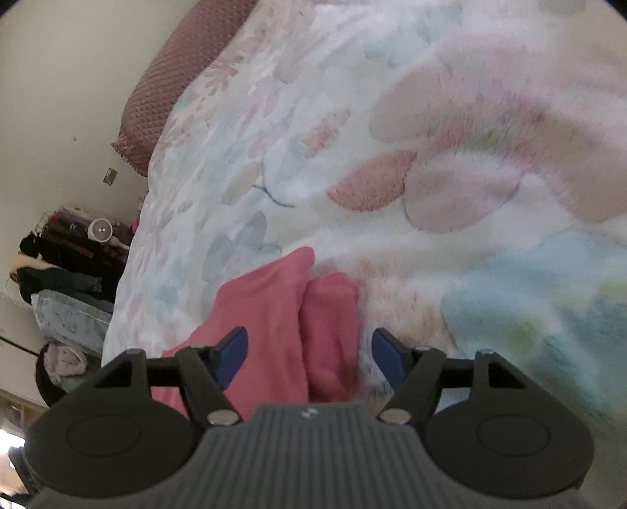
Prompt: Could you estimate how far point (180, 30) is from the camera? Roughly is fine. Write numbers in words.
Response: one hundred twenty-nine centimetres

Prompt: camera to point (327, 378) distance pls
Roughly is fine. Write numbers in words.
Response: sixteen centimetres

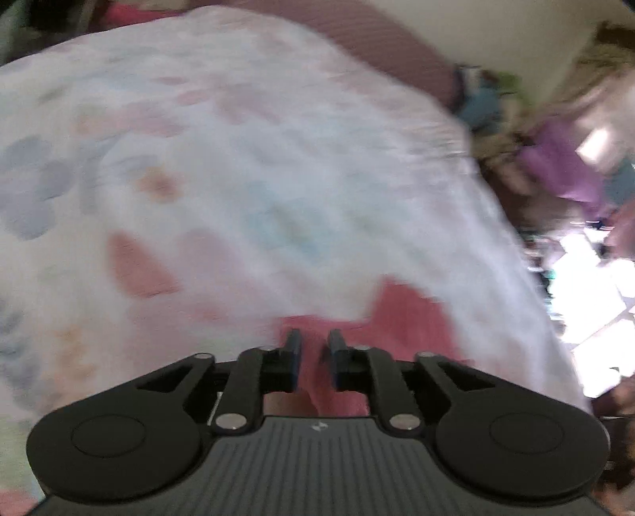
Prompt: Could you estimate how far point (130, 140) is from the camera? Roughly is fine. Write numbers in words.
Response: thirty-three centimetres

Prompt: camera to point (188, 81) distance pls
Roughly is fine. Write numbers in words.
Response: fifty-four centimetres

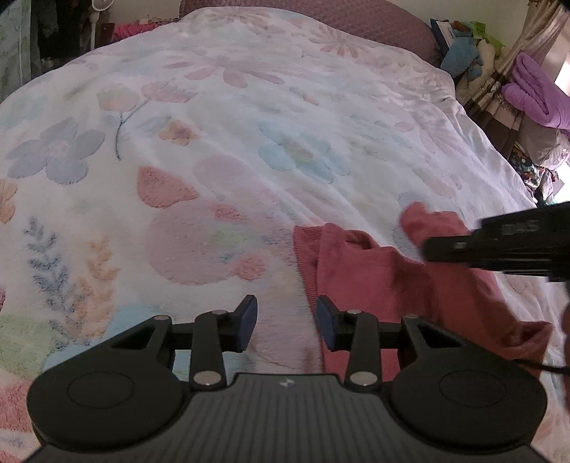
Prompt: Could you estimate how far point (320, 106) is from the camera? Roughly is fine. Write numbers in words.
Response: fifty-seven centimetres

Prompt: camera to point (435, 138) distance pls
Roughly is fine. Write numbers in words.
Response: sixty-nine centimetres

